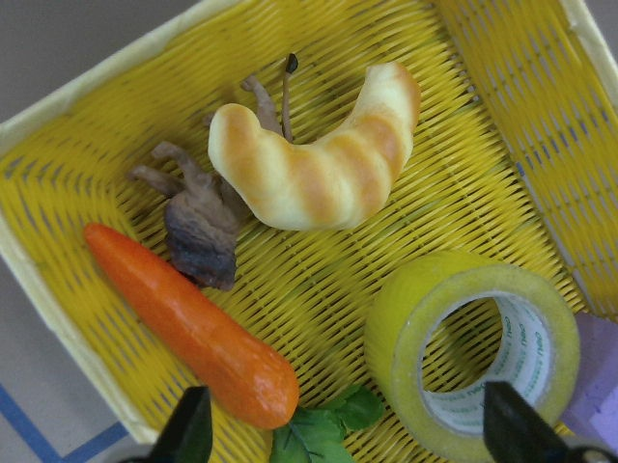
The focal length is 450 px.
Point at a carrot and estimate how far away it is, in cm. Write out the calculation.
Pixel: (194, 329)
Opposite edges: (90, 250), (291, 414)
Size in pixels = sqrt((291 - 90)^2 + (414 - 250)^2) = 259 px
True size: about 13.6 cm
Distance from the camera = focal length * true size / size in pixels = 450 * 13.6 / 259 = 23.6 cm
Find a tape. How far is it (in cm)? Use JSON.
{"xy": [473, 357], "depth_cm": 30.7}
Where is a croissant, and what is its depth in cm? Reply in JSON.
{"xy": [309, 164], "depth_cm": 21.8}
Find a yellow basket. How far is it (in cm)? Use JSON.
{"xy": [59, 288], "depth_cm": 19.9}
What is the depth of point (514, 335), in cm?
29.0
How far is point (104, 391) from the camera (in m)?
0.199
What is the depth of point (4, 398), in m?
0.257
